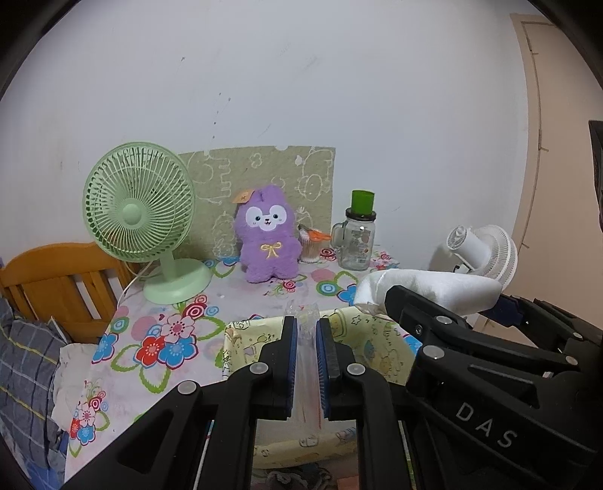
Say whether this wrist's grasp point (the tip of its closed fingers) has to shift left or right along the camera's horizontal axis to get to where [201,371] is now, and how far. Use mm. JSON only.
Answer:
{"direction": "left", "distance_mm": 152}

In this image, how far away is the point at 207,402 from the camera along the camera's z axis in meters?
0.061

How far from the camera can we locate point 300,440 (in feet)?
0.460

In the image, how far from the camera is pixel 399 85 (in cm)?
47.8

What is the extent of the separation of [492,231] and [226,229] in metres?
0.880

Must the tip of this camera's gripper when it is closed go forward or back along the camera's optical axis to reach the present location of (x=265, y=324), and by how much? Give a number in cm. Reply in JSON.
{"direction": "forward", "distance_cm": 13.0}

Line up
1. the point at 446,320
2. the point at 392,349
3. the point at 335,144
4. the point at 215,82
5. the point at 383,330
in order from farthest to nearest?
the point at 335,144
the point at 215,82
the point at 383,330
the point at 392,349
the point at 446,320

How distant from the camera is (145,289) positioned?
436 millimetres

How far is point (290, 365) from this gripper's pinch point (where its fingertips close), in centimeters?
5.1

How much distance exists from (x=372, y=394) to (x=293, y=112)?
0.581 metres

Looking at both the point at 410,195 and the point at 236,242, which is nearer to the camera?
the point at 236,242

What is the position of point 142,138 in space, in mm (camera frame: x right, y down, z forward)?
(-393, -304, 400)

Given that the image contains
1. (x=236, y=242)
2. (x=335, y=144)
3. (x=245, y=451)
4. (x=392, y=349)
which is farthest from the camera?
(x=236, y=242)

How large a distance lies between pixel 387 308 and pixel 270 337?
0.603 ft

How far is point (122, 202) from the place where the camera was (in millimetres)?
271

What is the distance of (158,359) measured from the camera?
0.984ft

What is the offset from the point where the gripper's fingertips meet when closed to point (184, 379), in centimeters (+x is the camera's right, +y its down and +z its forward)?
(-17.4, 13.5, 14.6)

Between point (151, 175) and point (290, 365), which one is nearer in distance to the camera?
point (290, 365)

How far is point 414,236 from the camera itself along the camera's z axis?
74.0 cm

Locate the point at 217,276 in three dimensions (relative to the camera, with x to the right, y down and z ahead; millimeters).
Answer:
(-203, 32, 521)

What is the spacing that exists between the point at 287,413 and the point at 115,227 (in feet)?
1.282

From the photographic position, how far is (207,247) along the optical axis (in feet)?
1.912

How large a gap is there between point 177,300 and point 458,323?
48.1 cm

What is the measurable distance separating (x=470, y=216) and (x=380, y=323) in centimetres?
82.2

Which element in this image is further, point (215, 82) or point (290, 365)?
point (215, 82)

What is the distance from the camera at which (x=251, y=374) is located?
7.0 cm

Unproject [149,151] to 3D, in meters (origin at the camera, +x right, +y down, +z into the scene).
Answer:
(-0.236, -0.171, 0.266)
